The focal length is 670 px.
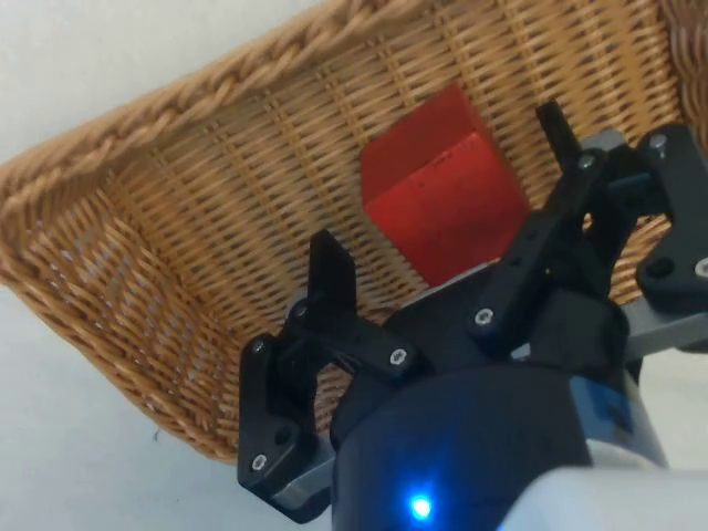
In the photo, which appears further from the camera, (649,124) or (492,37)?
(649,124)

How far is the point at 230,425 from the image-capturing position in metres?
0.344

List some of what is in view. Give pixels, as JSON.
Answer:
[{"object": "cube", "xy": [443, 199]}]

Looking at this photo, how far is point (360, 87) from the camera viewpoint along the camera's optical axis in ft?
0.910

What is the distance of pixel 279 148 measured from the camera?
0.291 meters

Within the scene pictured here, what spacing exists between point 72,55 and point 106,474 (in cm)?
27.6

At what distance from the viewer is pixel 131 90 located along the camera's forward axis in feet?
0.937

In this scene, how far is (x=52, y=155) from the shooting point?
0.233 m

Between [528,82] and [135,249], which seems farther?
[135,249]

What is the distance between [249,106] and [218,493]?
0.283 m

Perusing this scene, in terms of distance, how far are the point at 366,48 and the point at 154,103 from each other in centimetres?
8.9

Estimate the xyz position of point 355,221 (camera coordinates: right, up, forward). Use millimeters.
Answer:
(0, 26, 313)

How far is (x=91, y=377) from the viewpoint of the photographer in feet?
1.272

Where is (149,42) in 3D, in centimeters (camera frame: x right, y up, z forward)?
(-8.3, 9.5, 27.4)

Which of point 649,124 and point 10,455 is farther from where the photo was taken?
point 10,455

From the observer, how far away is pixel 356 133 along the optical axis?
11.35 inches

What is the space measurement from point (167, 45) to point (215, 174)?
2.17 inches

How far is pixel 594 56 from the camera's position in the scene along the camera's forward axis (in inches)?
10.79
